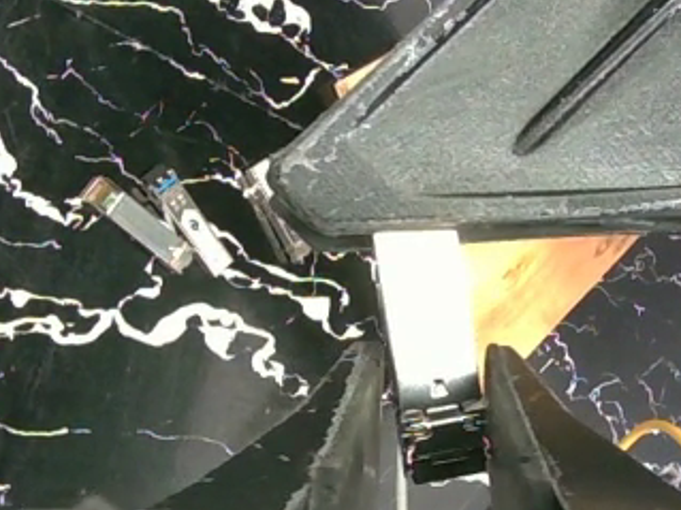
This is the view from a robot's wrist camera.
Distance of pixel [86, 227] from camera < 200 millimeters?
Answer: no
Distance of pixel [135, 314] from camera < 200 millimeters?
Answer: no
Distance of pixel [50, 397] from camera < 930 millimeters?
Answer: yes
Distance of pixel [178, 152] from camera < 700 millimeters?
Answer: yes
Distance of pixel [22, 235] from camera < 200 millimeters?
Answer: no
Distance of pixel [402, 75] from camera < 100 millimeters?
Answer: no
